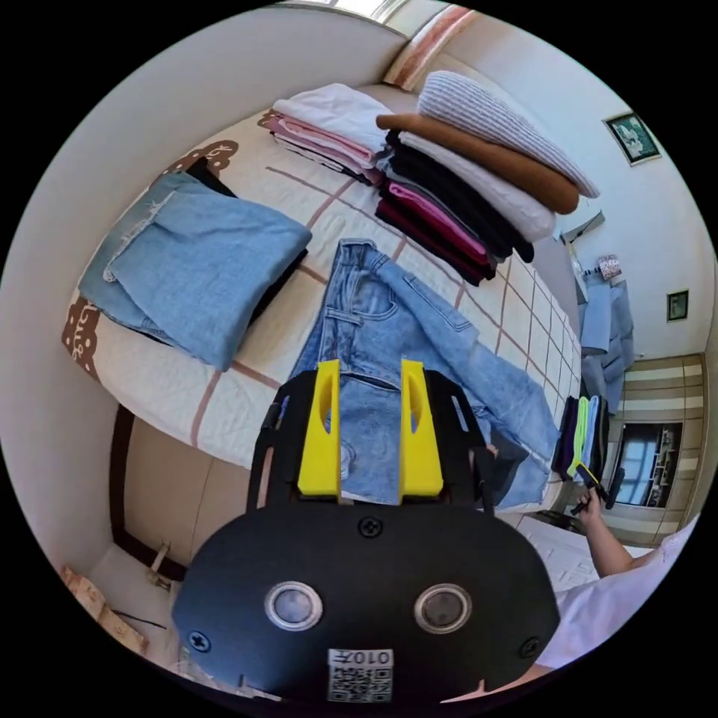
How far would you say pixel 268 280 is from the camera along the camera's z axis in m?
0.294

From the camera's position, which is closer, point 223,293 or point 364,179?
point 223,293

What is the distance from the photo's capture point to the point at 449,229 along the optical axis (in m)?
0.447

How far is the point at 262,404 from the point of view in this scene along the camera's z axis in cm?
36.6

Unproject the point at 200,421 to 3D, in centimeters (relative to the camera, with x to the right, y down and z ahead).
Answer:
(-31.5, 11.0, 33.0)

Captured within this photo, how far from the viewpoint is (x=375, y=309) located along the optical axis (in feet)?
1.472

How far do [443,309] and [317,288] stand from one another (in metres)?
0.303

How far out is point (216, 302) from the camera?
26.1 cm

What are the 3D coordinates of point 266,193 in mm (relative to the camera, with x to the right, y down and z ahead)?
(-233, -421, 381)

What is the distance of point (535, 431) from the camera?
2.148ft

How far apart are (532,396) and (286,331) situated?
829mm

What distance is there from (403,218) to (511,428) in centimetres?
71.7

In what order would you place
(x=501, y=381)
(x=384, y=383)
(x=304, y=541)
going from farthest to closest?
(x=501, y=381) > (x=384, y=383) > (x=304, y=541)

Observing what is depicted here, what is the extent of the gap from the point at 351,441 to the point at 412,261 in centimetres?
46.6

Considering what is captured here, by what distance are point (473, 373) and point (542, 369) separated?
0.577 m

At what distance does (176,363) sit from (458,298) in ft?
2.330

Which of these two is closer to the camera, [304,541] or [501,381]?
[304,541]

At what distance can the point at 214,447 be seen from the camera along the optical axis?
34.7 centimetres

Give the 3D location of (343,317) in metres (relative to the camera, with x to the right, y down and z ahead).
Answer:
(-0.035, -0.094, 0.409)

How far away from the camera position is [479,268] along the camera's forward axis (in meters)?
0.527

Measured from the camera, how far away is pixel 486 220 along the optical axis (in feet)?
1.182

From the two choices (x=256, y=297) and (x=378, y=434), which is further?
(x=378, y=434)

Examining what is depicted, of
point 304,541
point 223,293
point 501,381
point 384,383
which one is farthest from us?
point 501,381
